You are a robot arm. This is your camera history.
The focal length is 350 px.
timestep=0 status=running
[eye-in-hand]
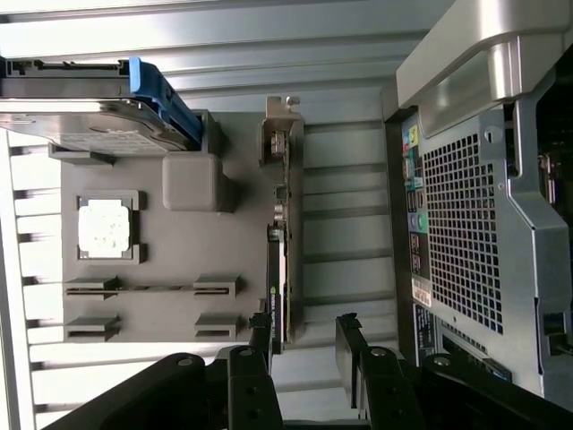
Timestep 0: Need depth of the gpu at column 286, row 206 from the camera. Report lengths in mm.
approximately 242 millimetres
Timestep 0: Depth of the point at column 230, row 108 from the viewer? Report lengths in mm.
approximately 323 millimetres
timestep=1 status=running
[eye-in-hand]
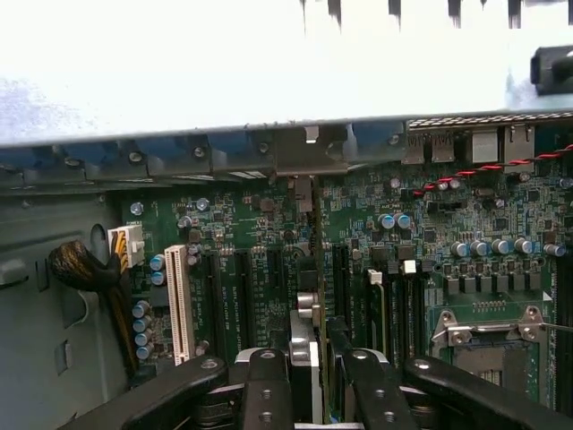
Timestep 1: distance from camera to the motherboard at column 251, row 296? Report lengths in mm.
approximately 221 millimetres
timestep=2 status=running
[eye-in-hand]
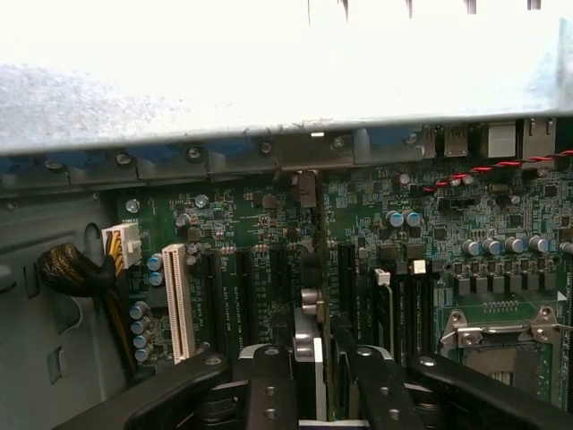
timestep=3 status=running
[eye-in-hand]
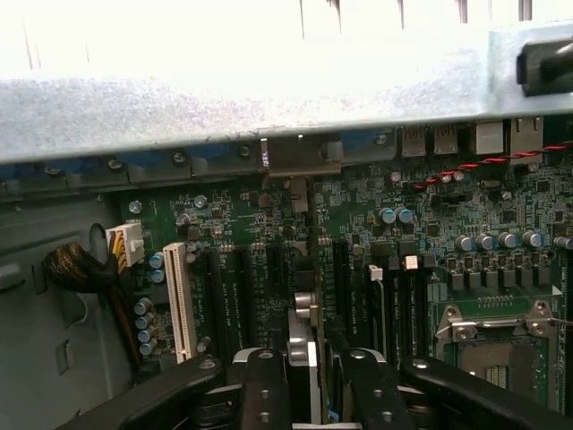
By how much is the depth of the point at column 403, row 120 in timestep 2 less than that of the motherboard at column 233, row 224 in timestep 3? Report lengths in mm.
161 millimetres
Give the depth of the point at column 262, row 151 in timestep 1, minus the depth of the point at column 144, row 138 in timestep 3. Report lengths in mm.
44 millimetres
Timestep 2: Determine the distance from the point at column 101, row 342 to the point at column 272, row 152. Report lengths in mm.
approximately 167 millimetres
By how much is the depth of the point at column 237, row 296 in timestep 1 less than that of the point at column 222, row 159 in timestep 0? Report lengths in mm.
92 millimetres
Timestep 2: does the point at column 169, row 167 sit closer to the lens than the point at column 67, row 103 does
no
